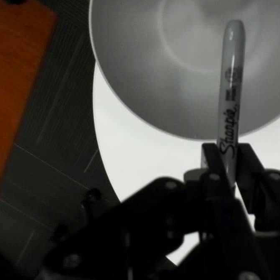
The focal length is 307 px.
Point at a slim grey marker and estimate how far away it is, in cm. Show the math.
Position in the image: (232, 83)
Edge pixels: (218, 103), (239, 105)
Size in the image = sqrt((239 - 218)^2 + (105 - 103)^2) = 21 px
Physical size: about 1.1 cm
Depth = focal length * physical size / size in the image = 307 * 1.1 / 21 = 16.1 cm
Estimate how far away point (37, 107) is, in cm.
131.4
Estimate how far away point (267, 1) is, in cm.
25.4
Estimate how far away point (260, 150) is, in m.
0.338
